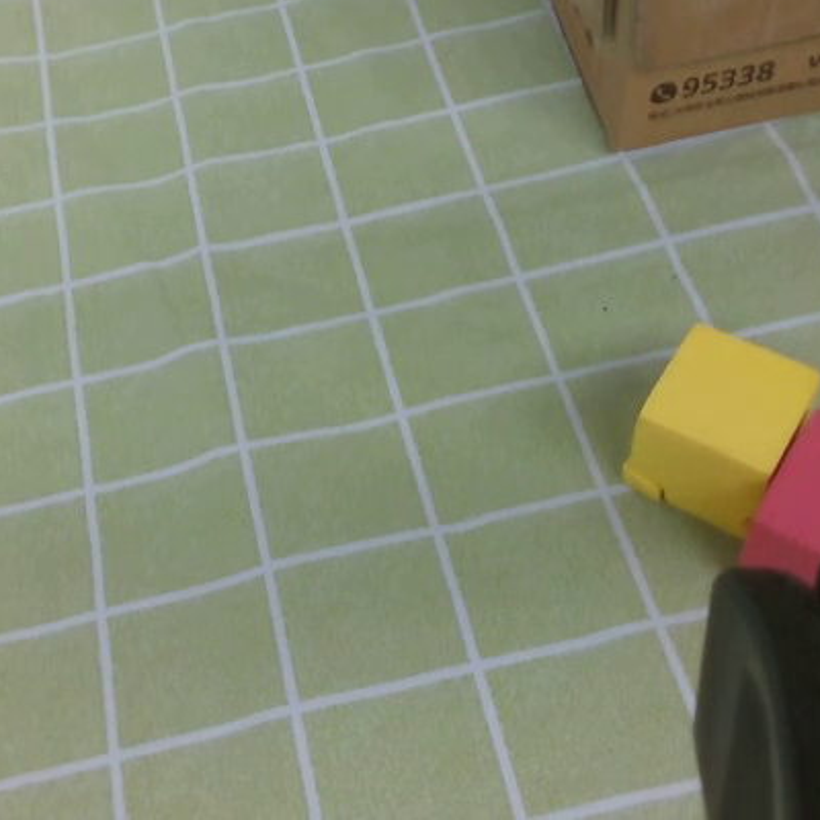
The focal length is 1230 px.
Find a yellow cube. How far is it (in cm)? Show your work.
Location: (722, 415)
Opposite edges: (677, 508), (758, 346)
Apparent span = √((758 − 677)² + (508 − 346)²) = 181 px
Actual span ≈ 4.9 cm
Depth = focal length × actual span / apparent span = 1230 × 4.9 / 181 = 33.3 cm
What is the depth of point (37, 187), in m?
0.45
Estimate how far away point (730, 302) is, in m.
0.39
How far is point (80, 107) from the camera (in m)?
0.48
